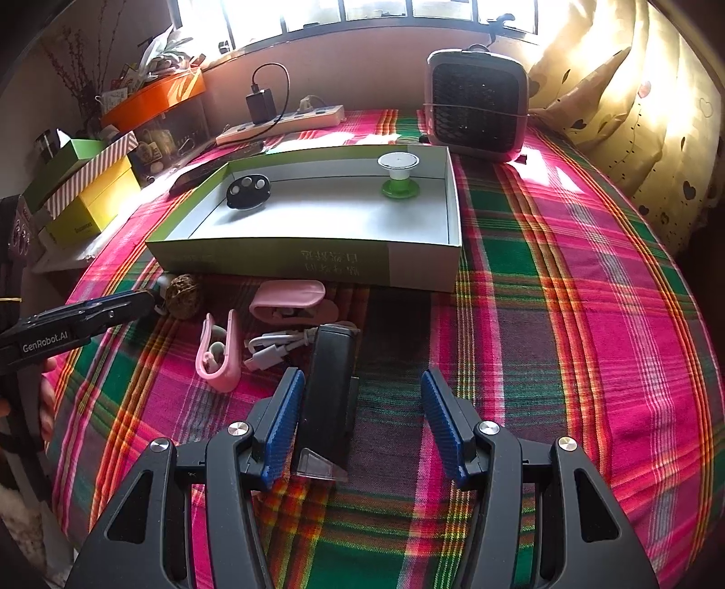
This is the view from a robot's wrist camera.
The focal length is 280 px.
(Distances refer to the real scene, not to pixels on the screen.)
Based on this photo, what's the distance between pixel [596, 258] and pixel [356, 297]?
20 cm.
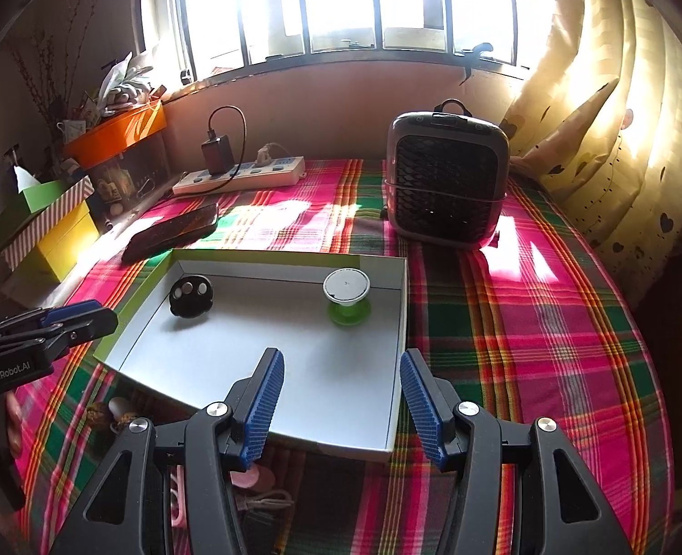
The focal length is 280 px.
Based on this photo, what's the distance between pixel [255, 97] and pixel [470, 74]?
44 cm.
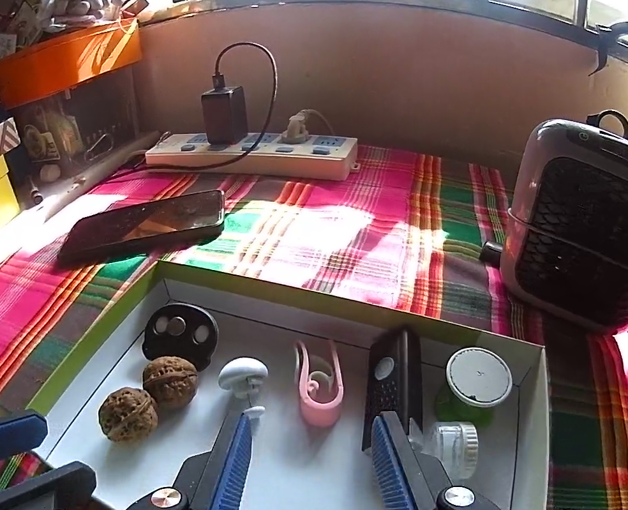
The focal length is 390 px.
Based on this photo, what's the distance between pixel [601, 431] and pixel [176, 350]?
26 cm.
